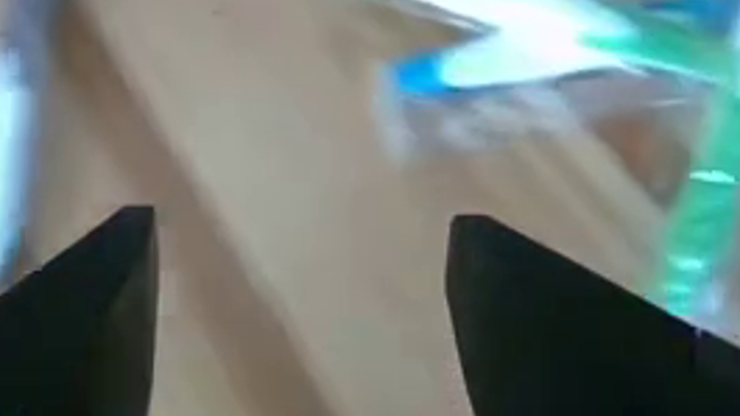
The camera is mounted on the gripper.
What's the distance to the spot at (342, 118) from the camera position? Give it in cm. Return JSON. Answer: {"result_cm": 23.3}
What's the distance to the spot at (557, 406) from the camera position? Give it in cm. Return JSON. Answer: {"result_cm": 8.5}
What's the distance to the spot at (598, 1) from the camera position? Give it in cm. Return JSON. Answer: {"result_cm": 22.3}
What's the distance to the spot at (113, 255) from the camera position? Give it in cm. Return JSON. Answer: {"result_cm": 9.0}
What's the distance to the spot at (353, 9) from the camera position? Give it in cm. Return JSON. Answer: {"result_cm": 24.1}
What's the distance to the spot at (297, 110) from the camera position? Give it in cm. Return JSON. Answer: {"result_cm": 23.4}
